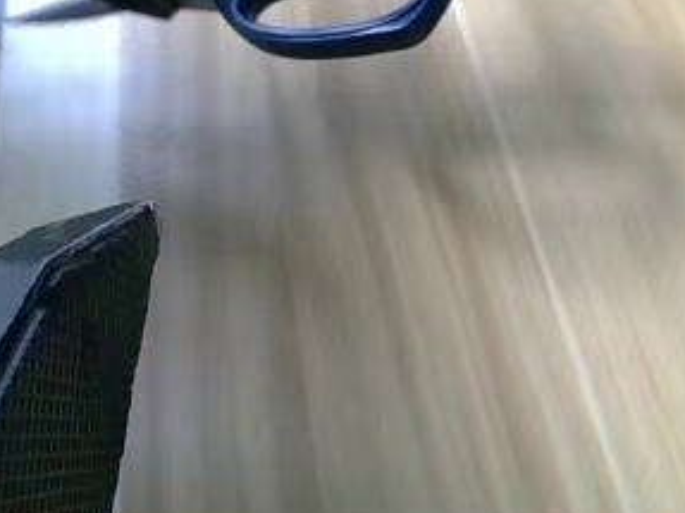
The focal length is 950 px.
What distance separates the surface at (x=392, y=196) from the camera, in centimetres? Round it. 32
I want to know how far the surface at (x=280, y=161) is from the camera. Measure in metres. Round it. 0.34
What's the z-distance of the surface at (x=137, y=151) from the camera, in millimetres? 355
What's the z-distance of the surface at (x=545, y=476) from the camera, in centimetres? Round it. 26
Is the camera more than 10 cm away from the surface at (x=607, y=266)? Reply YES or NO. YES
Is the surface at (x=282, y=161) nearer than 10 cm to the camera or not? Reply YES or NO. NO
